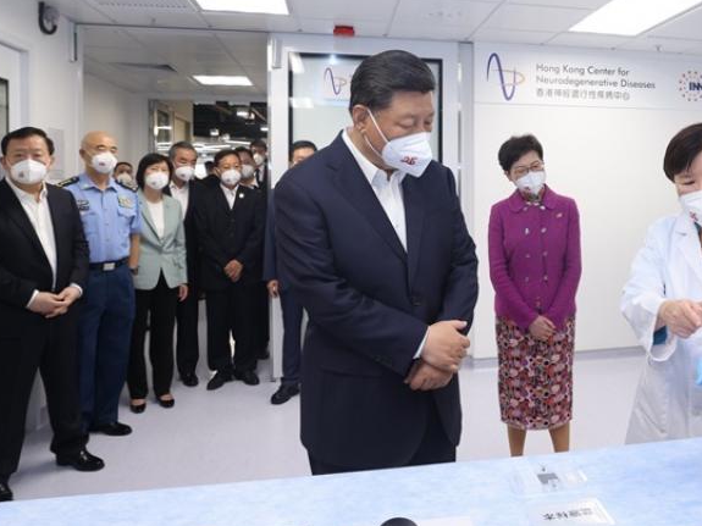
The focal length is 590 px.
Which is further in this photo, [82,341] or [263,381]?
[263,381]

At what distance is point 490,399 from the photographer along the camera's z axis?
4.14m

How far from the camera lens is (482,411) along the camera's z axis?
12.8 feet

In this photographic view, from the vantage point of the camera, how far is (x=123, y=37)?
5258 mm

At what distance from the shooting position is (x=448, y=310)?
5.22 feet

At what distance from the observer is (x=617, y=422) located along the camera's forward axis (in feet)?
11.7

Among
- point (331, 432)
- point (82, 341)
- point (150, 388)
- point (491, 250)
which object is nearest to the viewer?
point (331, 432)

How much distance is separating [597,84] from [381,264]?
4373mm

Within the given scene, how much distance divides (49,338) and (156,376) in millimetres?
1227

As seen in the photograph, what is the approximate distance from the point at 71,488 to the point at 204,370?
2062 mm

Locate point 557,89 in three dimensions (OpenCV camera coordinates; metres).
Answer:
(1.82, -1.53, 4.94)

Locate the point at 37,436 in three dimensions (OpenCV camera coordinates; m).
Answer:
(-1.83, 1.02, 3.81)

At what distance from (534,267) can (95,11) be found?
12.3 feet

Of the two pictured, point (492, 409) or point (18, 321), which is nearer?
point (18, 321)

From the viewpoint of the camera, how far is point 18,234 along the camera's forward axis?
298cm

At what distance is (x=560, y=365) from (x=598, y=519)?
70.2 inches

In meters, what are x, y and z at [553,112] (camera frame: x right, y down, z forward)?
(1.79, -1.32, 4.94)

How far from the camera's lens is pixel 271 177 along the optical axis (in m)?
4.86

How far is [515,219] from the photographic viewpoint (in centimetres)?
277

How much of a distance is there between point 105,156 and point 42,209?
1.90ft

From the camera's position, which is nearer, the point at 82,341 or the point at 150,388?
the point at 82,341

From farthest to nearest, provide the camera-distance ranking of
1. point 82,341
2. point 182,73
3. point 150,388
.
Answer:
point 182,73, point 150,388, point 82,341

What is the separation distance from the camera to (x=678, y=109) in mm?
5030
